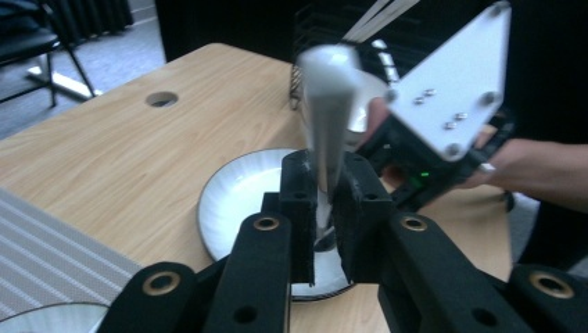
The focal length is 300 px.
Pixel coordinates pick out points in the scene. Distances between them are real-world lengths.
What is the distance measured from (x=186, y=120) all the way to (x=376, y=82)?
0.28 m

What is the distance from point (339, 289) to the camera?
9.20 inches

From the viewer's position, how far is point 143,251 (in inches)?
11.20

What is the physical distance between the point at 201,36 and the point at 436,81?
1551 millimetres

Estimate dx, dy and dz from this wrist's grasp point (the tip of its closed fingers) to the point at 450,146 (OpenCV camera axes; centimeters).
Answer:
(7.5, -1.9, 4.9)

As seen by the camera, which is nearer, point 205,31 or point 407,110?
point 407,110

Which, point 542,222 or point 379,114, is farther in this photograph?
point 542,222

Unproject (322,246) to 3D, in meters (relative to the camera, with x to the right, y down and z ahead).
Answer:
(0.021, 0.057, 0.218)

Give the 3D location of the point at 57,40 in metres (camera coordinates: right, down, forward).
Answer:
(-0.878, -0.469, 1.109)

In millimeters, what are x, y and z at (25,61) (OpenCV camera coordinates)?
(-1572, -617, 1753)

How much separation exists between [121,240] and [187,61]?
1.356ft

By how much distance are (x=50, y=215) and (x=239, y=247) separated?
0.34 meters

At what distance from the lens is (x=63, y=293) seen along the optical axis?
0.818ft

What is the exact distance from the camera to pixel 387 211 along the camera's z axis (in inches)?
2.97

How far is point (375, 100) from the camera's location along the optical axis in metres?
0.24

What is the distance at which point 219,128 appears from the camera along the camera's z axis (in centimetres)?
44.0

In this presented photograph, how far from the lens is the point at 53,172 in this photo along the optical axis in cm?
34.6

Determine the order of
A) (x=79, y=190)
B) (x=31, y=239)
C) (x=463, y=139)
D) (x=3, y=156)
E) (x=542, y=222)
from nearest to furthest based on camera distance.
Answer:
(x=463, y=139) < (x=31, y=239) < (x=79, y=190) < (x=3, y=156) < (x=542, y=222)

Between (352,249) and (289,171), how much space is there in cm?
3.0

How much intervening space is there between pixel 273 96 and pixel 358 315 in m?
0.37

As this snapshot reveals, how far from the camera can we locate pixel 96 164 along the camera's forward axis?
36.3 cm

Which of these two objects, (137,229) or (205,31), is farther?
(205,31)

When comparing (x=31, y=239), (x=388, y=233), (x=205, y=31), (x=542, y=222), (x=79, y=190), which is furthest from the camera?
(x=205, y=31)

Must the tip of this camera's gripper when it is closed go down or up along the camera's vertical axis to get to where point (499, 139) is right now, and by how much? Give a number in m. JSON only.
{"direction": "up", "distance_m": 0.026}

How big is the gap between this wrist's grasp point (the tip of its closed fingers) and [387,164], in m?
0.13

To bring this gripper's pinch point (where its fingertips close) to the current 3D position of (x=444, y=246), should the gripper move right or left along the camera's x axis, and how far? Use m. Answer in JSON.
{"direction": "right", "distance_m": 0.022}

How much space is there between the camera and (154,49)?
2.07 metres
